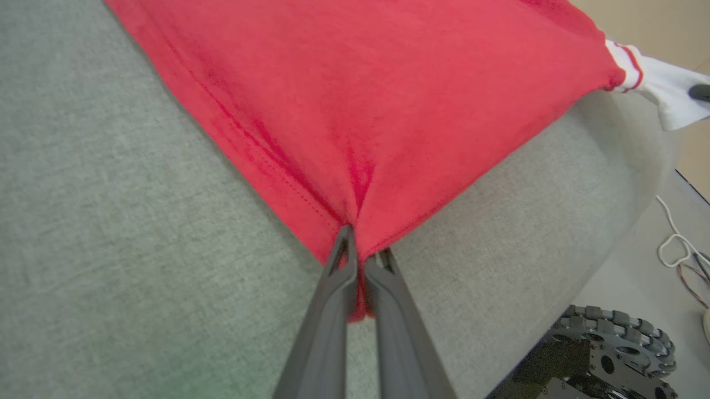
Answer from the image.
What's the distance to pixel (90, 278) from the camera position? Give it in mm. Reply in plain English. 87 mm, roughly.
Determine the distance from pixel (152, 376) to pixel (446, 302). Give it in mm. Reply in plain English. About 118 mm apart.
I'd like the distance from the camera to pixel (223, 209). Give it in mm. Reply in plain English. That's 107 mm.
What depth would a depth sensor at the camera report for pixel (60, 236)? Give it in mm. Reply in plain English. About 87 mm from the camera.
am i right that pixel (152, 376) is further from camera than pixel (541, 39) Nope.
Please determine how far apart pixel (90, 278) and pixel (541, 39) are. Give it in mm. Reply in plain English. Around 296 mm.
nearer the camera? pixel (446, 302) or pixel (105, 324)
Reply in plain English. Pixel (105, 324) is closer.
